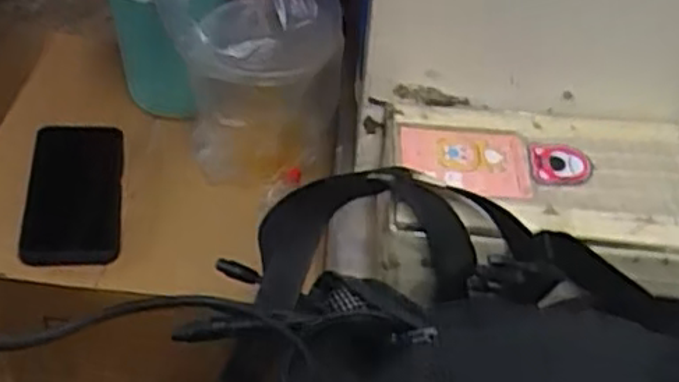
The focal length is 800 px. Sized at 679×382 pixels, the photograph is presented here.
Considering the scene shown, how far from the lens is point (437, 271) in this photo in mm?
475

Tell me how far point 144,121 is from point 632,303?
479mm

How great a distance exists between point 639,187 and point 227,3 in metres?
0.37

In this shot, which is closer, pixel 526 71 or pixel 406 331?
pixel 406 331

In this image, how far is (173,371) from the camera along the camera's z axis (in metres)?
0.71

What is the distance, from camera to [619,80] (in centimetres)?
53.0

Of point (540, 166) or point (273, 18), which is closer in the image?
point (540, 166)

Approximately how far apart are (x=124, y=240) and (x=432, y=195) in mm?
313

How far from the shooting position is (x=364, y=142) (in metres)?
0.57

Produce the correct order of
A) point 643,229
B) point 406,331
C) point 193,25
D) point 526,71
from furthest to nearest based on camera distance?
1. point 193,25
2. point 526,71
3. point 643,229
4. point 406,331

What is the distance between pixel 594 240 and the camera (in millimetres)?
461

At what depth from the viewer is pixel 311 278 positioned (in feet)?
1.60

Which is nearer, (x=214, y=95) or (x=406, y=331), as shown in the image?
(x=406, y=331)

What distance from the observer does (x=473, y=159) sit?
1.622 feet

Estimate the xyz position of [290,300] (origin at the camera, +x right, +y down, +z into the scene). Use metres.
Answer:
(-0.028, 0.062, 0.463)

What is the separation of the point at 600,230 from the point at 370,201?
204 mm

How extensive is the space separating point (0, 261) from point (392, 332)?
35.7cm

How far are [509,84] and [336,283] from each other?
17.4 centimetres

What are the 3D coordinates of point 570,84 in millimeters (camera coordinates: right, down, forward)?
(148, -69, 532)

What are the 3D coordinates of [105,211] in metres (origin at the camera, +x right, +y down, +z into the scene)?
(-0.211, 0.018, 0.710)

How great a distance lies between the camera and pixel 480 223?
1.500ft

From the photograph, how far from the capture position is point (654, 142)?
0.52 meters

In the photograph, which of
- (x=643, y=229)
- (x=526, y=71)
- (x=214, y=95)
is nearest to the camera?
(x=643, y=229)
